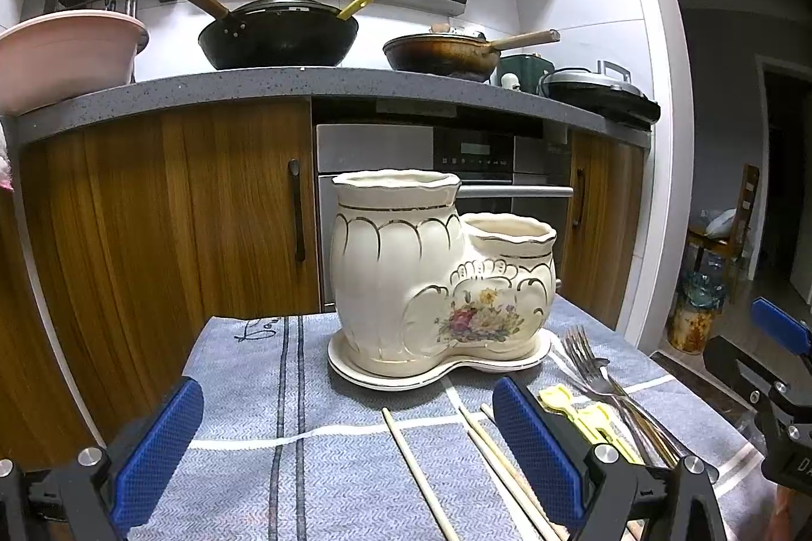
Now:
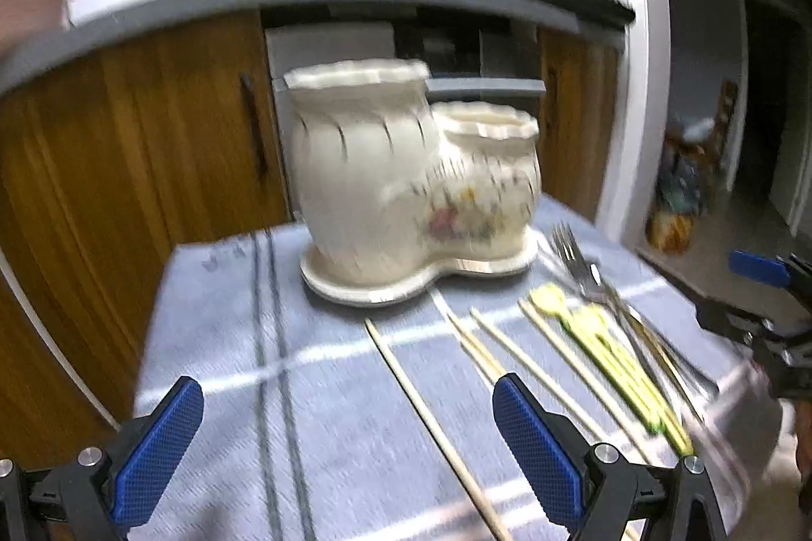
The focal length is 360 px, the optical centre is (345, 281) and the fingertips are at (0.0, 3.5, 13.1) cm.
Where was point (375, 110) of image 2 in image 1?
[409, 213]
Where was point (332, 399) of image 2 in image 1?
[342, 472]
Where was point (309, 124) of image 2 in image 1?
[350, 221]
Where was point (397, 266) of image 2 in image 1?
[416, 358]
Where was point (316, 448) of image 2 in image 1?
[321, 513]
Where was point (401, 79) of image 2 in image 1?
[434, 185]
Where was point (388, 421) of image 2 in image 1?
[393, 497]
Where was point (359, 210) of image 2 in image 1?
[387, 305]
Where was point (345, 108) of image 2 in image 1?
[382, 210]
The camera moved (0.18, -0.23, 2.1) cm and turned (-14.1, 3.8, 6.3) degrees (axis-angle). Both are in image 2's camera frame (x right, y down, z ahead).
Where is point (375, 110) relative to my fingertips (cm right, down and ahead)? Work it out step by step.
Same point in image 1: (409, 213)
Lens distortion: small
Corrected for the turn = (409, 213) rotated by (14.1, -3.8, -6.3) degrees = (375, 110)
Parallax in x = 375 − 375 = 0 px, too small to triangulate
Depth by eye ≈ 16.7 cm
Right of the camera ≈ 1.5 cm
Down from the camera ≈ -8.6 cm
From the fingertips = (right, down, depth) − fingertips = (1.5, -8.6, 16.7) − (0.0, 3.5, 13.1) = (1.5, -12.1, 3.6) cm
Is that point where the fingertips would close? no
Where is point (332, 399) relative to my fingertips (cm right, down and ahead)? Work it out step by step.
Same point in image 1: (342, 472)
Lens distortion: too large to triangulate
Depth by eye ≈ 19.1 cm
Right of the camera ≈ -0.7 cm
Down from the camera ≈ 6.6 cm
From the fingertips = (right, down, depth) − fingertips = (-0.7, 6.6, 19.1) − (0.0, 3.5, 13.1) = (-0.7, 3.1, 6.0) cm
Is that point where the fingertips would close? no
